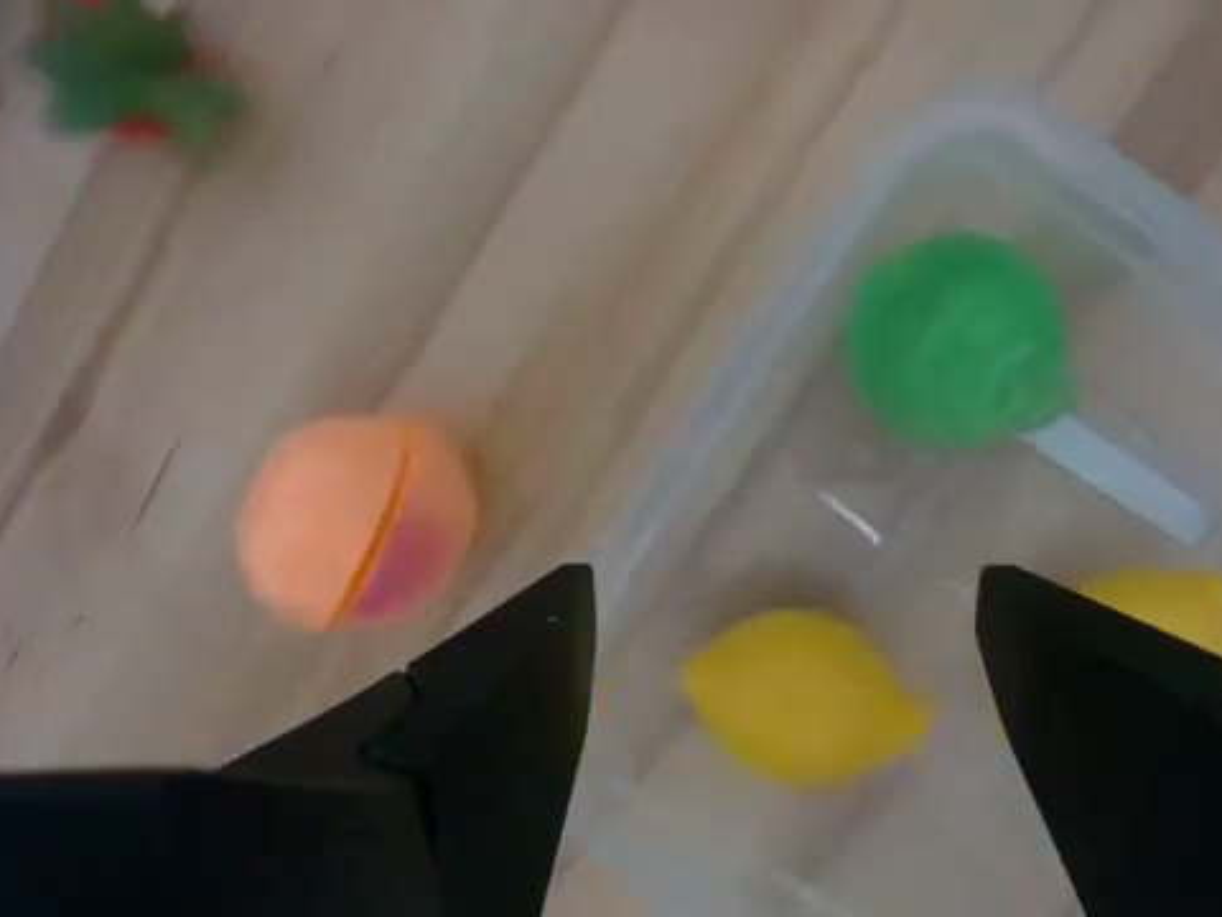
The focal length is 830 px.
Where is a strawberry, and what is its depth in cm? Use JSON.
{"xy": [138, 75], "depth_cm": 18.1}
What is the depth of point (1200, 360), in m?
0.22
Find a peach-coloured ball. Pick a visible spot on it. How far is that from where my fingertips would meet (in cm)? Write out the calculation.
Where the fingertips would meet: pixel (792, 610), depth ≈ 11.0 cm
Peach-coloured ball: pixel (355, 518), depth ≈ 18.4 cm
Ahead = object depth − fingertip depth = 18.4 − 11.0 = 7.4 cm
Right of the fingertips ≈ -9.1 cm
Down from the fingertips ≈ -0.7 cm
Distance = √(ahead² + right² + down²) = √(7.4² + (-9.1)² + (-0.7)²) = 11.7 cm
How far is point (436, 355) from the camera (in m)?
0.22
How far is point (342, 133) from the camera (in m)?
0.21
